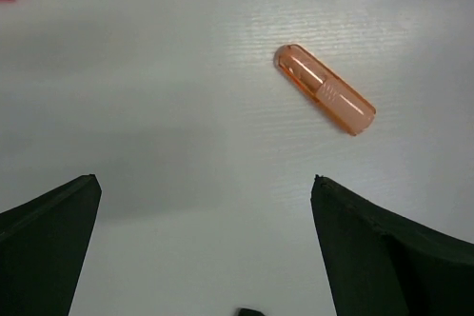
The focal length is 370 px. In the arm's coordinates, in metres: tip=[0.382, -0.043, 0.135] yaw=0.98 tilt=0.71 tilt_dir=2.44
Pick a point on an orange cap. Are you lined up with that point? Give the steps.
Orange cap: at (345, 106)
Spot straight below the gripper: (192, 133)
Gap right in the picture ≈ 0.110 m
Gap up in the picture ≈ 0.021 m
Picture right, in the arm's axes = (cos(yaw), sin(yaw)) = (cos(0.98), sin(0.98)) = (0.557, 0.830)
Picture up, in the arm's axes = (-sin(yaw), cos(yaw)) = (-0.830, 0.557)
Move = gap right × picture right + gap up × picture up = 0.110 × (0.557, 0.830) + 0.021 × (-0.830, 0.557) = (0.044, 0.103) m
Target = tip + move = (0.382, -0.043) + (0.044, 0.103) = (0.426, 0.060) m
Length of the move = √(0.044² + 0.103²) = 0.112 m
Lined up (within 0.02 m)? 0.112 ≥ 0.02, so no
